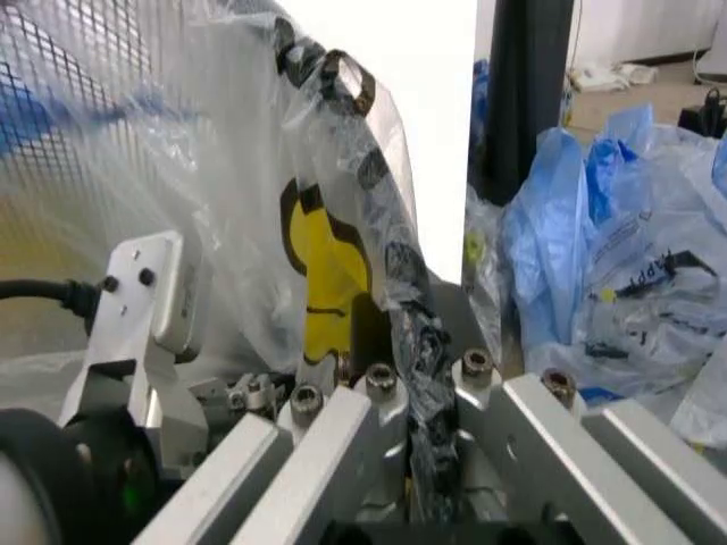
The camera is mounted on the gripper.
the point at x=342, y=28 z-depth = 0.388m.
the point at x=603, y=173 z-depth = 0.659m.
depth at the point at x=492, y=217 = 0.721m.
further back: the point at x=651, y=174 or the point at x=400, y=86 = The point at x=651, y=174.
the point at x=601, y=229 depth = 0.626m.
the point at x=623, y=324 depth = 0.480m.
